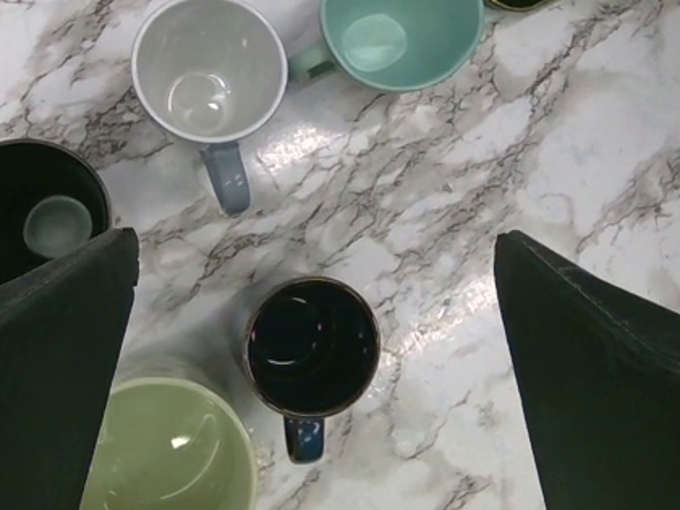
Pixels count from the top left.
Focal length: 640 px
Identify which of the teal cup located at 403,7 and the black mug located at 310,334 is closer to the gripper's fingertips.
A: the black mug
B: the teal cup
A
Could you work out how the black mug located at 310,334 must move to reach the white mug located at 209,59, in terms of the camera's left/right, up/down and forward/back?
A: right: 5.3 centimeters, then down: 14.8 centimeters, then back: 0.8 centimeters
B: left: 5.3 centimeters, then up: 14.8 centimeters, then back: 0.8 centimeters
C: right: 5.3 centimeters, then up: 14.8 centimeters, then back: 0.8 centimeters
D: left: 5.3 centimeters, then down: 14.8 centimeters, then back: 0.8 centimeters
B
